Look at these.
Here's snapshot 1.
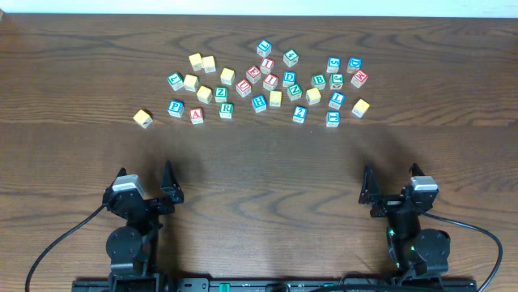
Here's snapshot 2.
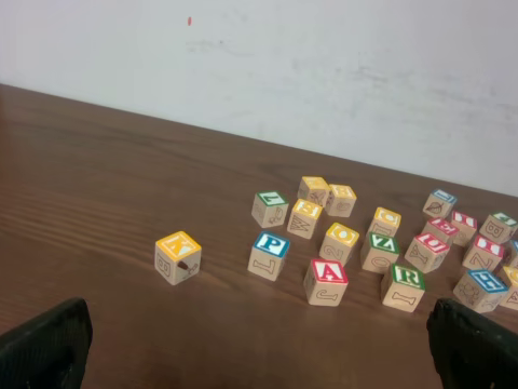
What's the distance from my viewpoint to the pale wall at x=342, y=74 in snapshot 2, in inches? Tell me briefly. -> I'd estimate 21.9 in.
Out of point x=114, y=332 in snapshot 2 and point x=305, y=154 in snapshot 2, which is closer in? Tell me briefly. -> Point x=114, y=332 in snapshot 2 is closest.
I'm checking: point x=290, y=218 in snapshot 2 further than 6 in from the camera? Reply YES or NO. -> YES.
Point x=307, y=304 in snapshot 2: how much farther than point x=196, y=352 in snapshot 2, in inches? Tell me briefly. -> Point x=307, y=304 in snapshot 2 is 2.4 in farther back.
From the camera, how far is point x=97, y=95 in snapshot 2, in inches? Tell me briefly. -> 24.7 in.
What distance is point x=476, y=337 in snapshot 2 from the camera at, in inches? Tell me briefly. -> Around 3.0 in.
